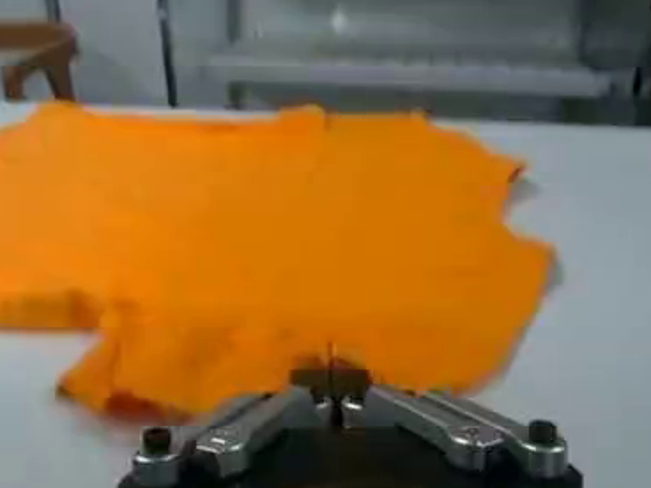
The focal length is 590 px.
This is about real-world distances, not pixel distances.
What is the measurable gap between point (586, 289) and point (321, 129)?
0.358 m

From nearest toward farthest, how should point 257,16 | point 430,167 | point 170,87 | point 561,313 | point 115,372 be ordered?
1. point 115,372
2. point 561,313
3. point 430,167
4. point 170,87
5. point 257,16

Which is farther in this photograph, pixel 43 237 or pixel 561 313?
pixel 43 237

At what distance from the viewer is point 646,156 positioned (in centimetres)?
58.0

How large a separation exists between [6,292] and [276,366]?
17.9cm

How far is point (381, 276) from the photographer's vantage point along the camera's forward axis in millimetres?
358

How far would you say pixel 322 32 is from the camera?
161.0 centimetres

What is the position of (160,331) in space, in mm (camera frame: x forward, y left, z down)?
(295, 84, 44)

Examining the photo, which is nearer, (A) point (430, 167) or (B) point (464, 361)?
(B) point (464, 361)

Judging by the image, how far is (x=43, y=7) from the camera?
1948mm

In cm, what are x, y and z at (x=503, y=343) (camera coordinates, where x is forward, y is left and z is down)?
(30.4, -9.2, 5.2)

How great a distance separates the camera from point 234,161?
54.8cm

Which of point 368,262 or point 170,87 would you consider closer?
point 368,262

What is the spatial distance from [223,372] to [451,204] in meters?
0.252

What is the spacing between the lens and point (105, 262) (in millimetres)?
369

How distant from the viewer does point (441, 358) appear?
0.952 feet

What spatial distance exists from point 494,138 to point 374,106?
3.432 ft

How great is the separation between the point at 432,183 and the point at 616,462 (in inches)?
11.60

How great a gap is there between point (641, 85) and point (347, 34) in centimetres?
77.2

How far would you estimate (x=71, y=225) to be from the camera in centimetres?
42.0

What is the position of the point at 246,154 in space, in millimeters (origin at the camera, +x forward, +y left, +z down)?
(564, 76, -85)

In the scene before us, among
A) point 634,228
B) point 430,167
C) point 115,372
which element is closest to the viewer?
point 115,372

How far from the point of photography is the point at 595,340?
311 millimetres
